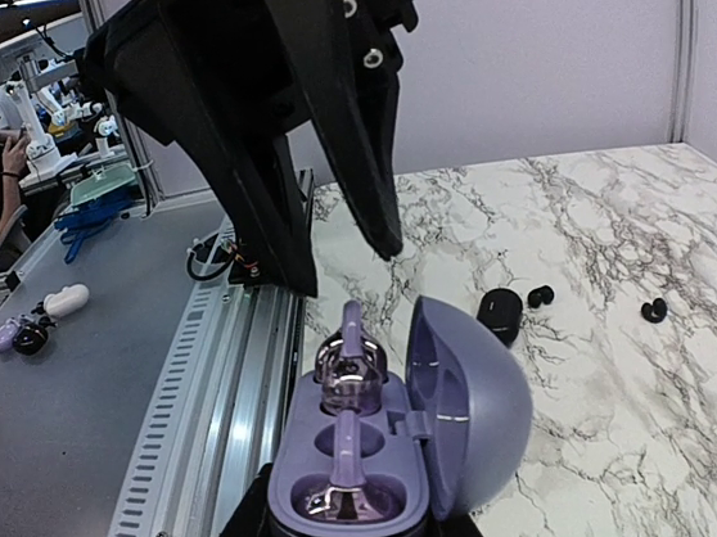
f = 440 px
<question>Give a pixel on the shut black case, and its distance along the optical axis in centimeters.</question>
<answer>(500, 315), 36.6 centimetres</answer>
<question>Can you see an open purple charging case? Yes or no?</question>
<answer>yes</answer>
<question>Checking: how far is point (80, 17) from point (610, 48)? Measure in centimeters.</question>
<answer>about 97.9 centimetres</answer>
